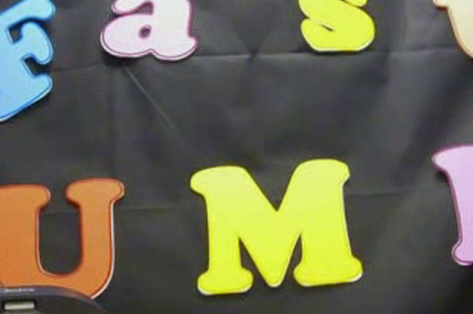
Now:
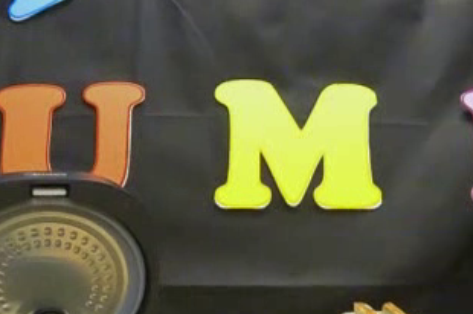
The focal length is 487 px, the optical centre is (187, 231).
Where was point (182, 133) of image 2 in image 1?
[162, 224]
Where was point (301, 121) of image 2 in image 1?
[276, 202]
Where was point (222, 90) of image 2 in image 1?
[197, 179]
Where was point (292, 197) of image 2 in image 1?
[273, 278]
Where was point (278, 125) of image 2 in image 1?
[254, 209]
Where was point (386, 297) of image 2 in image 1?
out of view
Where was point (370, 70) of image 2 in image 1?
[340, 143]
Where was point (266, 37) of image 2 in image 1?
[236, 121]
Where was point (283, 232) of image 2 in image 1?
[266, 311]
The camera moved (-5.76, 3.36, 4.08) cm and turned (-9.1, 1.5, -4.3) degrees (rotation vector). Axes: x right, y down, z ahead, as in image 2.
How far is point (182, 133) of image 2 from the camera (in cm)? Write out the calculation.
In image 1: (162, 224)
Lens distortion: too large to triangulate
Depth by eye ~ 89.3 cm
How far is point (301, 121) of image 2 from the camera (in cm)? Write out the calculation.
In image 1: (276, 202)
Lens distortion: too large to triangulate
Depth by eye ~ 88.9 cm
